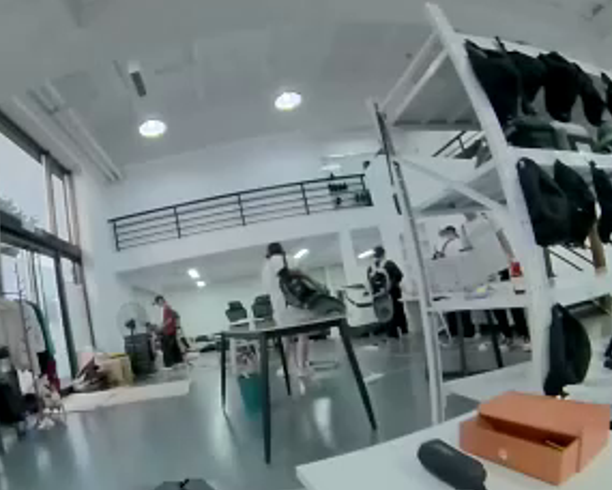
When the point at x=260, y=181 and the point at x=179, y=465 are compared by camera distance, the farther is the point at x=260, y=181.
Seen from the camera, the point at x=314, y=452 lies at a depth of one hundred sixty-three centimetres.
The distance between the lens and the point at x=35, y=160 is four hundred twenty-seven centimetres.
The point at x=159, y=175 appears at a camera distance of six hundred ten centimetres.
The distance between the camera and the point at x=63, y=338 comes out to three hundred ninety-nine centimetres.
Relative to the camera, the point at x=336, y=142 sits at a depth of seven hundred forty-two centimetres.
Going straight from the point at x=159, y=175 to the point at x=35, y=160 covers two hundred thirty-nine centimetres.
